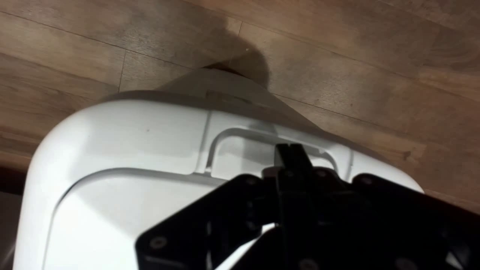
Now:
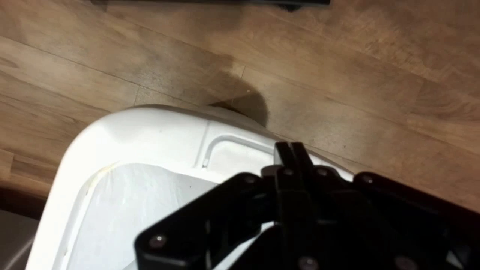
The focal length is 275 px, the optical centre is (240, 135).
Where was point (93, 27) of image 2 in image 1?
out of view
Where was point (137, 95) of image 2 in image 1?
[124, 60]
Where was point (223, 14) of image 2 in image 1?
out of view
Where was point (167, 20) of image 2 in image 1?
out of view
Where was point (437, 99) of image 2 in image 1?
[453, 48]
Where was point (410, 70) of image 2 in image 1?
[426, 16]
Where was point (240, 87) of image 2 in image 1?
[237, 45]
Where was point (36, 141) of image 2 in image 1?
[22, 117]
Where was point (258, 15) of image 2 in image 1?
out of view
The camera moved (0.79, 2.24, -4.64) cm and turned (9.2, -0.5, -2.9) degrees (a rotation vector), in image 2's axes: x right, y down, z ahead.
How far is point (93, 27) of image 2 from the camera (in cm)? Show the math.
In image 1: out of view, so can't triangulate
Depth: about 70.6 cm
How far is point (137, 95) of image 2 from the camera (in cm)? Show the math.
In image 1: (124, 60)
Lens distortion: small
With the camera's turn undone = (124, 60) rotated by (-9.2, 0.5, 2.9) degrees = (133, 101)
Disparity in y = 101 - 95 = 6 px, too small to triangulate
Depth: about 73.7 cm
